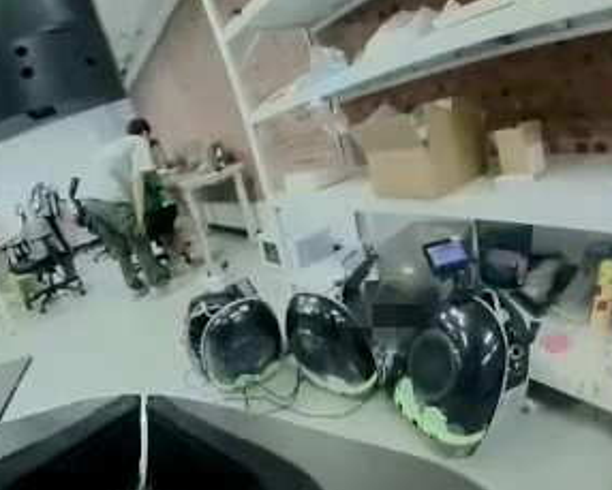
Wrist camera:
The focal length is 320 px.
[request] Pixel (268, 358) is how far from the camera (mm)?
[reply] 1183 mm
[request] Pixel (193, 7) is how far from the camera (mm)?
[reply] 2515 mm
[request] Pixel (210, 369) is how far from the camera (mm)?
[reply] 1148 mm
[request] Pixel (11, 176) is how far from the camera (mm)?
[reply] 3464 mm
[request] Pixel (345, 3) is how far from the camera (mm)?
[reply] 1538 mm
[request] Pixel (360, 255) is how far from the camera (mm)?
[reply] 1254 mm
